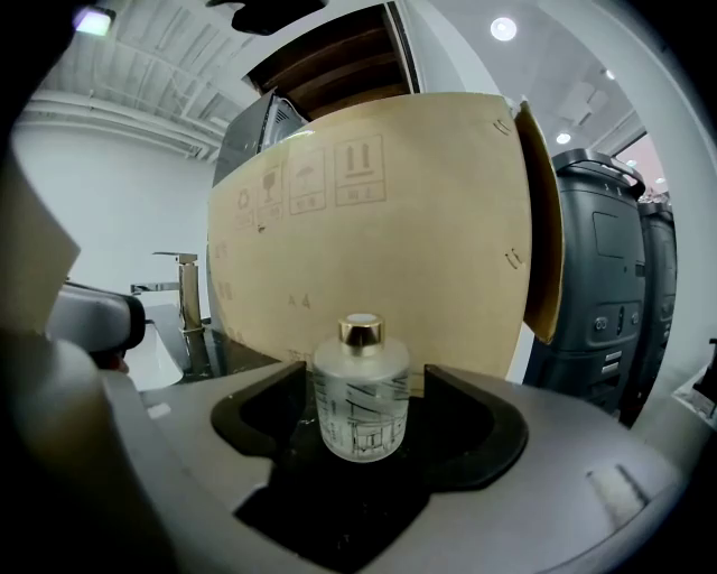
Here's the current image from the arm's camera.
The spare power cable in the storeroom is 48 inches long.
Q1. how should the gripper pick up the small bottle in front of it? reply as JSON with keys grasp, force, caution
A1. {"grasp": "close both jaws around the sides of the body", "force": "gentle", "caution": "keep it upright and don't lift by the cap"}

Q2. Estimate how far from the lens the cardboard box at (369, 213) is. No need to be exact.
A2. 0.15 m

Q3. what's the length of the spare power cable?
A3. 48 inches

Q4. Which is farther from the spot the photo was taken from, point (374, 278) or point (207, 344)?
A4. point (207, 344)

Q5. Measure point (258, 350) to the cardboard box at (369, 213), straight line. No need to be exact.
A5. 0.28 m

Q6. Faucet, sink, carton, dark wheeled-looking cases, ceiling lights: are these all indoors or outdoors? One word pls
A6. Indoors

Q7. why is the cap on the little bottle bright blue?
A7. It isn't blue, the cap is gold.

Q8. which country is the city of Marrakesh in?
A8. Morocco

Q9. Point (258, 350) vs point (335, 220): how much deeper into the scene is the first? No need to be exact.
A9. 0.10 m

